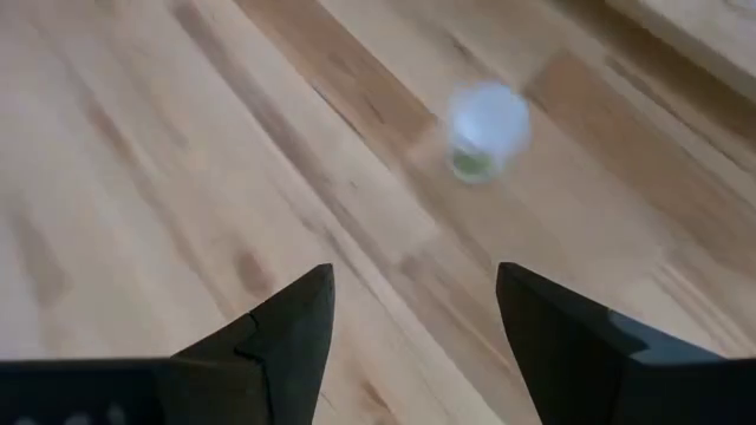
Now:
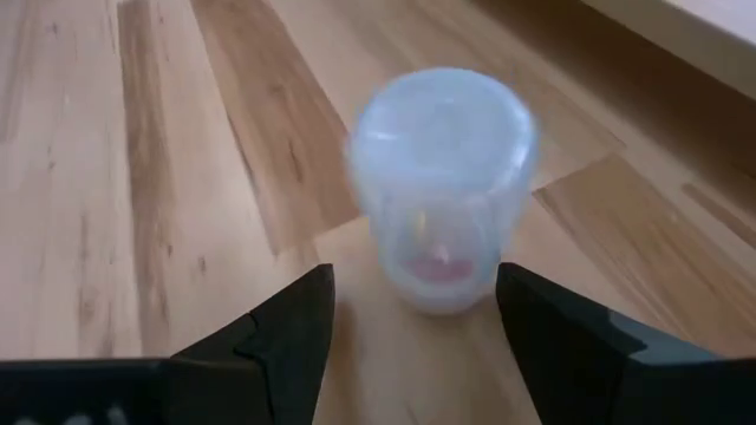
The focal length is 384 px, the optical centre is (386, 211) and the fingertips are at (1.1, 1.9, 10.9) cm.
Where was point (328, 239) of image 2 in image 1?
[415, 152]
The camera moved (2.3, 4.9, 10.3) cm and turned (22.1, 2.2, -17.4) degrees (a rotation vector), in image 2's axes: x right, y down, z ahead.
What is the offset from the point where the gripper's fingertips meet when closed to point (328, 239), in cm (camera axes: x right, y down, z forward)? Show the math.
Match in image 1: (415, 152)
Lens distortion: small
With the camera's turn undone = (415, 152) rotated by (-22.1, -2.2, 17.4) degrees = (394, 309)
Shift in y = 309 - 239 = 70 px
Pixels from centre = 309 - 211 = 98 px
Depth = (focal length * move down - pixels from centre * move ahead) / shift = (384 * 4.9 - 98 * 10.3) / 70 = (1881.6 - 1009.4) / 70 = 872.2 / 70 = 12.5 cm
Right of the camera = (x - centre x) * depth / focal length = (328 - 386) * 12.5 / 384 = -1.9 cm
Down from the camera = (y - centre y) * depth / focal length = (239 - 211) * 12.5 / 384 = 0.9 cm
Offset = (right, down, depth) - fingertips = (-1.9, 0.9, 12.5) - (1.1, 1.9, 10.9) = (-3.0, -1.0, 1.6) cm
Between the fingers? no
